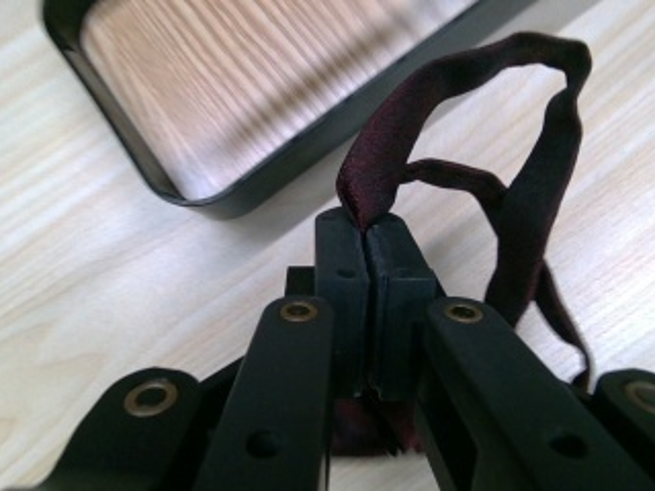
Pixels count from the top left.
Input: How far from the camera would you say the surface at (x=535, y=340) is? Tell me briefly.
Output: Around 0.144 m.
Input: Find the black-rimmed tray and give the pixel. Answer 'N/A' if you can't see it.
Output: (x=228, y=193)
